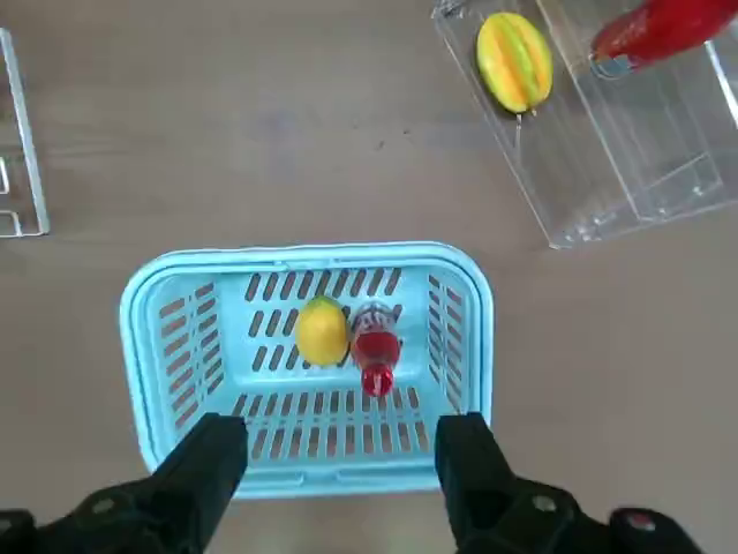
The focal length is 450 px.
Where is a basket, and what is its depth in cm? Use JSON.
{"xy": [306, 359], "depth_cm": 53.1}
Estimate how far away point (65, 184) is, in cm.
52.7
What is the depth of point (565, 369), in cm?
59.6
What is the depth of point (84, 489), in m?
0.609
